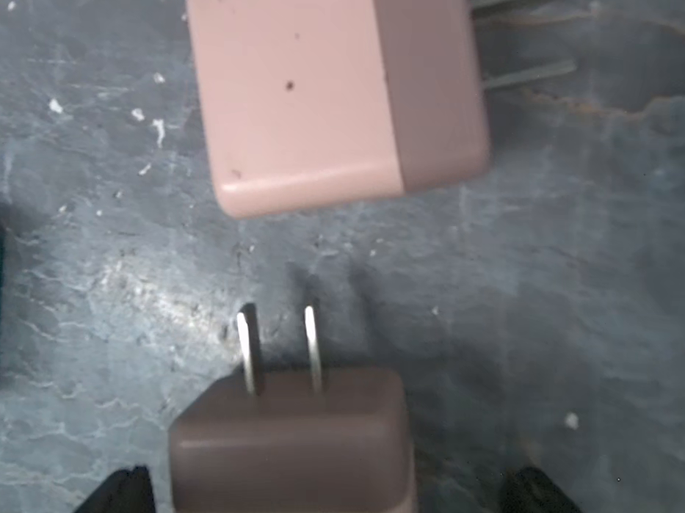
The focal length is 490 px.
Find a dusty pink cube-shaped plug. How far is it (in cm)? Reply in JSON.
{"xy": [296, 506], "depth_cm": 8.1}
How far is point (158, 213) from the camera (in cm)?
11.3
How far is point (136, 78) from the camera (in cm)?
11.3
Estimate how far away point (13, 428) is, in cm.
12.1
